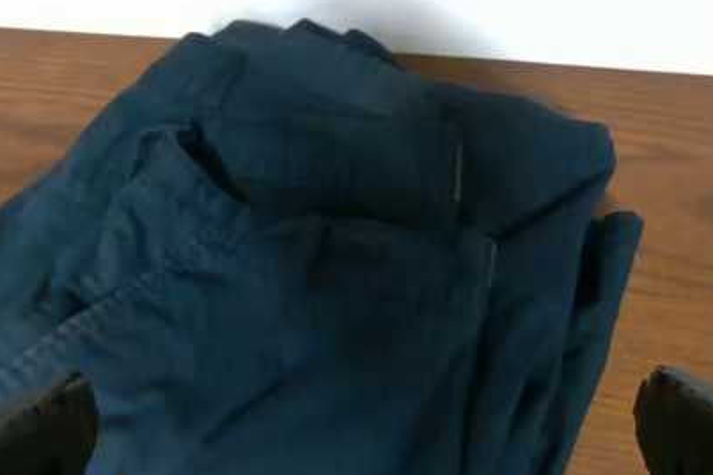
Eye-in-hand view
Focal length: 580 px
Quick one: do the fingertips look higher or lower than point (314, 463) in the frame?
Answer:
Higher.
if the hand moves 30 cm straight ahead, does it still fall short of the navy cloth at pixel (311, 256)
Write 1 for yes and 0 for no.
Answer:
0
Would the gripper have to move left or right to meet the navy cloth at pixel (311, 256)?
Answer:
Left.
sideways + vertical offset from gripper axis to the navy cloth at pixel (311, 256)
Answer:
Left by 2.8 cm, down by 8.2 cm.
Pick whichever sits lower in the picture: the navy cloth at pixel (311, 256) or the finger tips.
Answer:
The finger tips.
